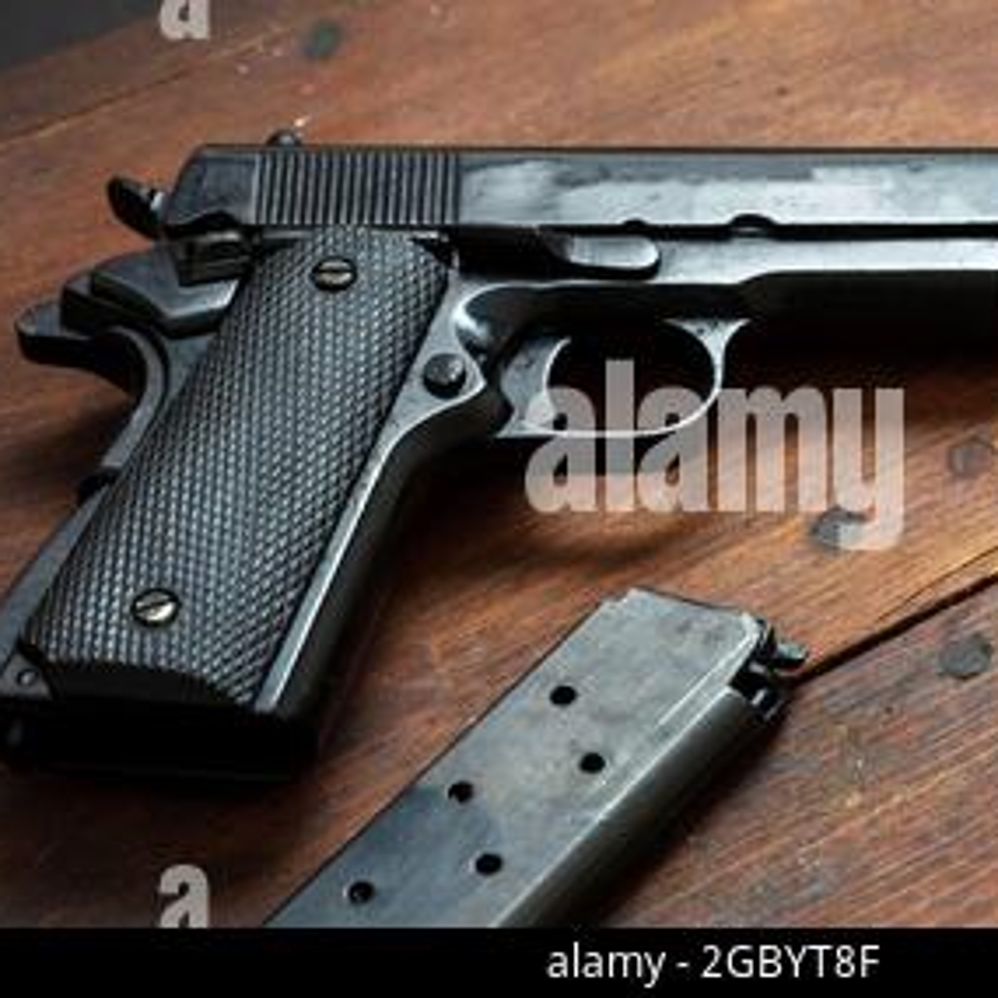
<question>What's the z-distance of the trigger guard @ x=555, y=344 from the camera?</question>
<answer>604mm</answer>
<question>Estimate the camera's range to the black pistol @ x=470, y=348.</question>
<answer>591mm</answer>
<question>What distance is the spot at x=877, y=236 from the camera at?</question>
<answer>605mm</answer>
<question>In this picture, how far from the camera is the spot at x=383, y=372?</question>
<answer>582mm</answer>
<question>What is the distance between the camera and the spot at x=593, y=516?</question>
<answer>603mm</answer>
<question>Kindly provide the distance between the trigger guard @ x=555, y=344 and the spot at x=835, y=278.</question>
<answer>49mm</answer>
